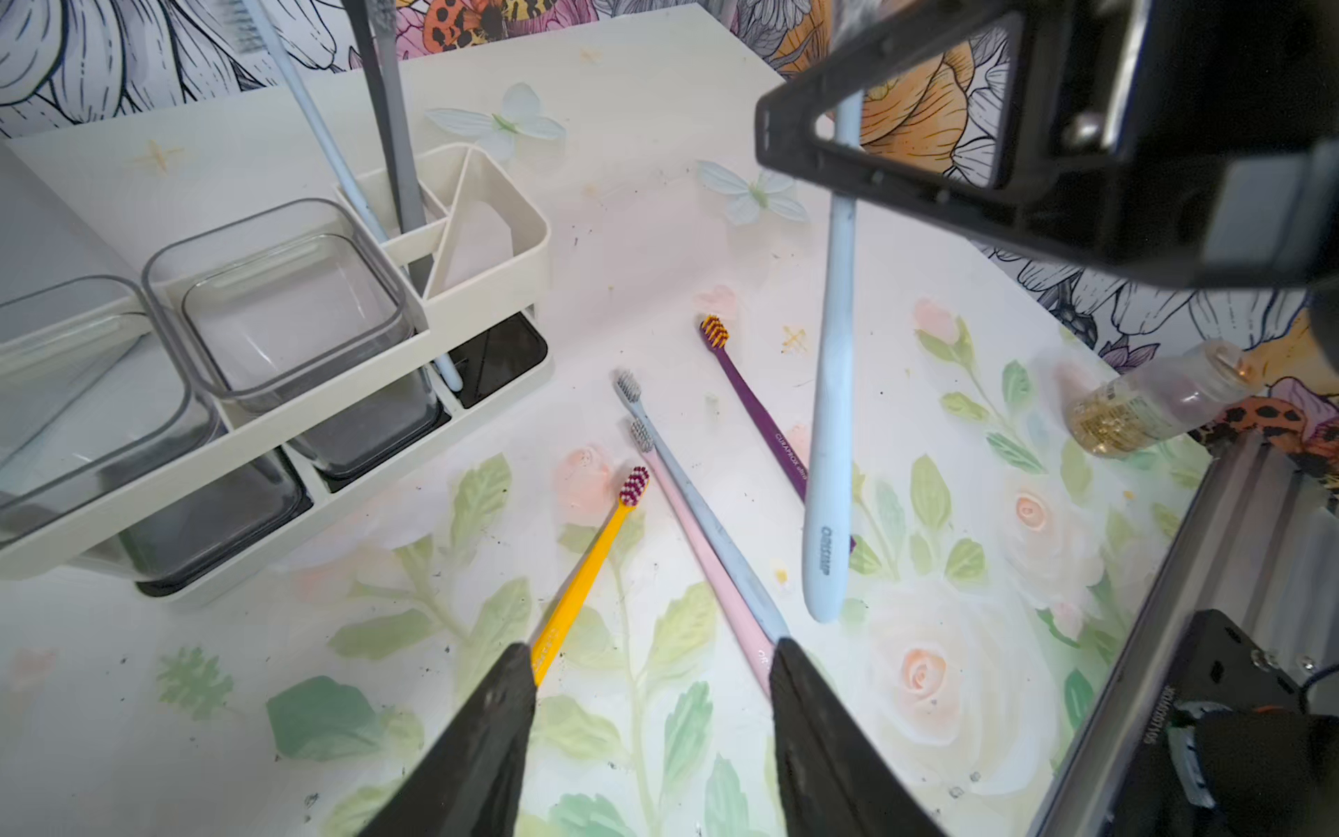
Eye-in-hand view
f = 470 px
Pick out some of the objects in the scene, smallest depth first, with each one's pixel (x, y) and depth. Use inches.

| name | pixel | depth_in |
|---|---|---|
| white organizer rack | [443, 318] | 8.2 |
| clear plastic container | [165, 551] | 8.3 |
| yellow toothbrush | [551, 639] | 9.5 |
| pink toothbrush | [759, 651] | 10.3 |
| clear plastic container | [404, 393] | 10.4 |
| clear plastic container | [1164, 398] | 13.0 |

